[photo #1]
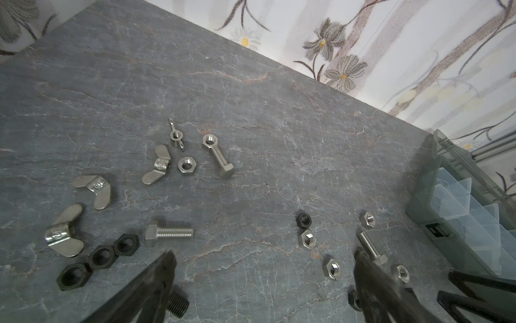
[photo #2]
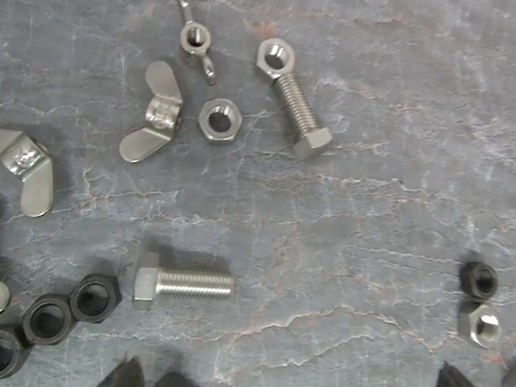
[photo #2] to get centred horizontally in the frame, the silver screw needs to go right.
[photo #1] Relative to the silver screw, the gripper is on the left.
